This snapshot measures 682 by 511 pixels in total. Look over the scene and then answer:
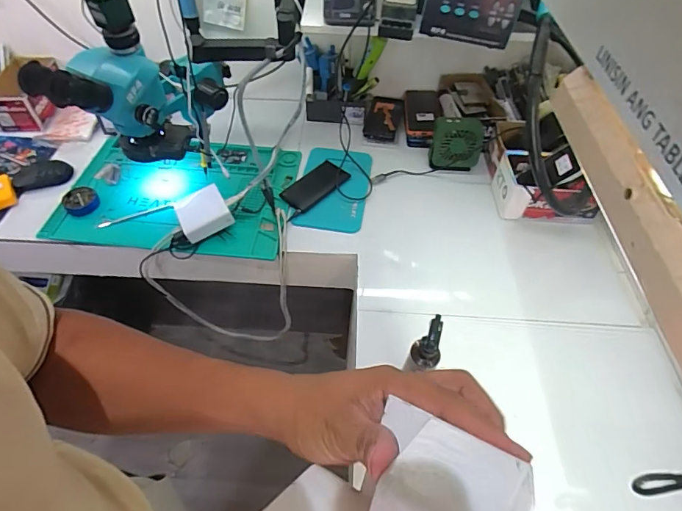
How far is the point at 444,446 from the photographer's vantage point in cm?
23.5

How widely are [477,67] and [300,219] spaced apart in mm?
544

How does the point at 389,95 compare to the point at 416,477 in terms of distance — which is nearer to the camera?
the point at 416,477

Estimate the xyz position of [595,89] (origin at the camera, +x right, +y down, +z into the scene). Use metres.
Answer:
(0.218, -0.143, 0.352)

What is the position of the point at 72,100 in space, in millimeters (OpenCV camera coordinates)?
(-355, -206, 538)

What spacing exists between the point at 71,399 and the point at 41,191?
626mm

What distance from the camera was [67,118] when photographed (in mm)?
917

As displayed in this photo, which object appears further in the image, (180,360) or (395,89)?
(395,89)

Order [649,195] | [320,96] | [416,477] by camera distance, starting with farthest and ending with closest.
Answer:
[320,96] → [649,195] → [416,477]

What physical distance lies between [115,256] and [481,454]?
2.463 ft

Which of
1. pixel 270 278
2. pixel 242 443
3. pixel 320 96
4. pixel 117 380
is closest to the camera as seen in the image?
pixel 117 380

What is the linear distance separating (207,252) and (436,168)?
0.498m

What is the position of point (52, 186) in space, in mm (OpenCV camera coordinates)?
(-572, -139, 822)

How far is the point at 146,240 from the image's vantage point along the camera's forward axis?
0.773m

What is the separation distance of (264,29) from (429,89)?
1.352 ft

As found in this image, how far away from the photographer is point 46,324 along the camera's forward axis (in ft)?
1.090

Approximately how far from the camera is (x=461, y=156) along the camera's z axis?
0.863 metres

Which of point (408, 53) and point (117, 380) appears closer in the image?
point (117, 380)

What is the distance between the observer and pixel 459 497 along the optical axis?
20.5 cm

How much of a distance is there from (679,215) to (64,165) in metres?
0.981

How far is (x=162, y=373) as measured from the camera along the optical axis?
13.59 inches

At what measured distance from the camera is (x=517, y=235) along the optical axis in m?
0.831

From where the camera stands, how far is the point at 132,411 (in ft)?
1.120
